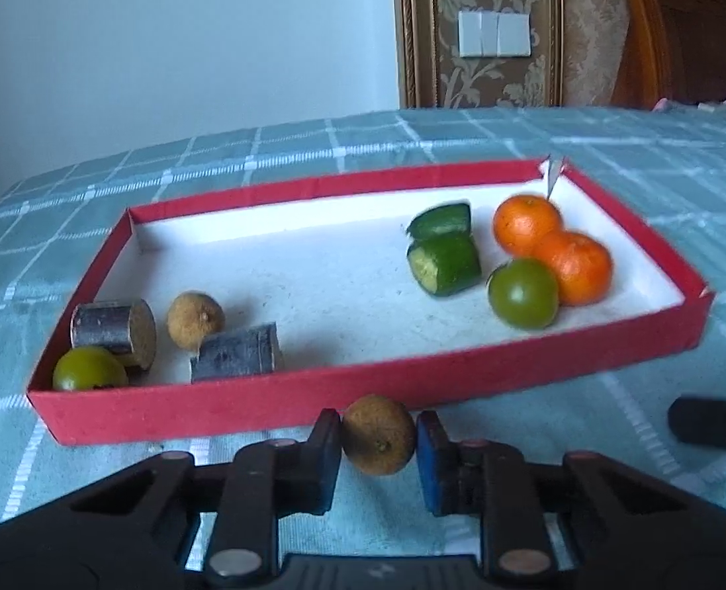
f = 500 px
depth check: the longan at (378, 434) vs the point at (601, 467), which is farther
The longan at (378, 434).
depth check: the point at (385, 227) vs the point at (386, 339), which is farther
The point at (385, 227).
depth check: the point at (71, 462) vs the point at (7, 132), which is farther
The point at (7, 132).
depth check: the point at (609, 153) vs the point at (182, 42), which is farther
The point at (182, 42).
